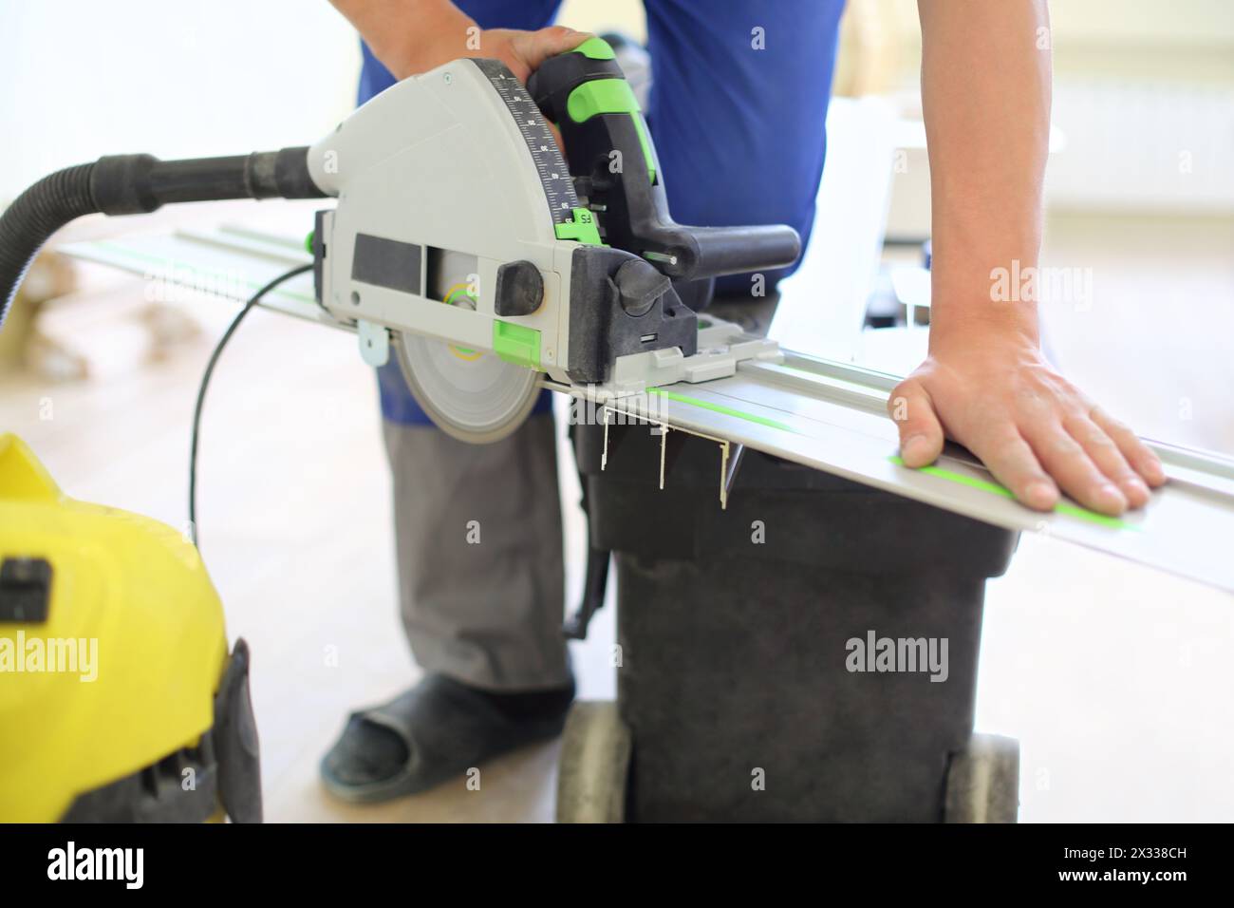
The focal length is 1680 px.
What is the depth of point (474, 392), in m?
1.210
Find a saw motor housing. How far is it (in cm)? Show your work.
Pixel: (514, 220)
Opposite edges: (315, 179), (793, 261)
Size in the image = √((793 - 315)² + (261 - 179)²) = 485 px
True size ≈ 32.0 cm
Distance from the camera = focal length · true size / size in the image = 1680 · 32.0 / 485 = 110.8 cm
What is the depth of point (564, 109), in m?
1.128
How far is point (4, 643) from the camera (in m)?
0.960
